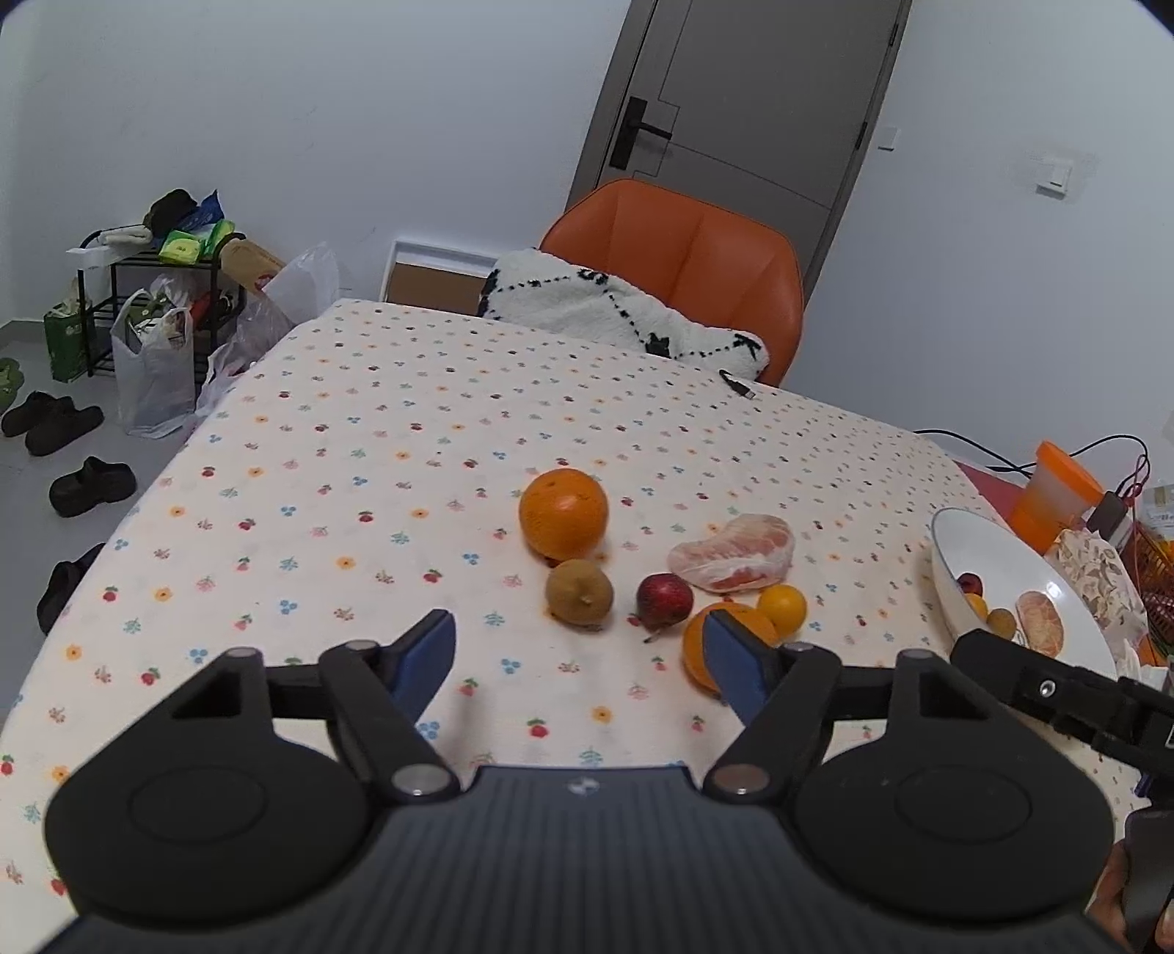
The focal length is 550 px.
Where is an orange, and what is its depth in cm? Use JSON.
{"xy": [564, 505], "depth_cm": 23.3}
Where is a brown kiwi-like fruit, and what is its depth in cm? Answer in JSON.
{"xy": [580, 594], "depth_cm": 20.9}
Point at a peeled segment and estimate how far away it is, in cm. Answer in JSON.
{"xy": [752, 551], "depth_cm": 26.6}
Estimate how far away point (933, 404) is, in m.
1.12
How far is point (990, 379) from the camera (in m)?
0.95
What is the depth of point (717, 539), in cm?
27.7
